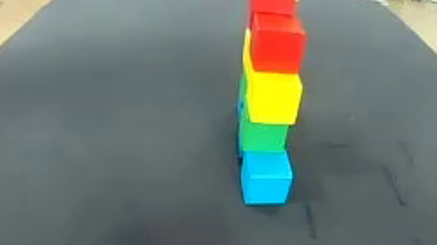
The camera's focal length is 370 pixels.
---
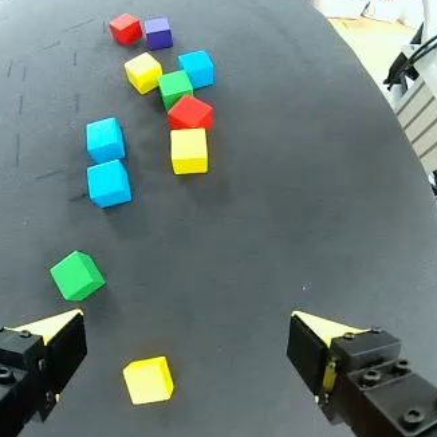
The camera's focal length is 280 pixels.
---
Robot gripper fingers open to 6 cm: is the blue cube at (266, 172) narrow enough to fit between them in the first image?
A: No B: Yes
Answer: B: Yes
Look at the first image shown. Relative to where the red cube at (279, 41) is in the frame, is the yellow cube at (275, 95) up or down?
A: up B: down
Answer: B: down
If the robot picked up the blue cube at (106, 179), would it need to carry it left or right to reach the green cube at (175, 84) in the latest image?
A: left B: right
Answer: B: right
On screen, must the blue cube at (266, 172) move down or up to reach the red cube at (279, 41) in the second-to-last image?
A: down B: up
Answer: B: up
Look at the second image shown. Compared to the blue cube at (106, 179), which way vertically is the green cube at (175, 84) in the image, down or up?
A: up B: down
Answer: A: up
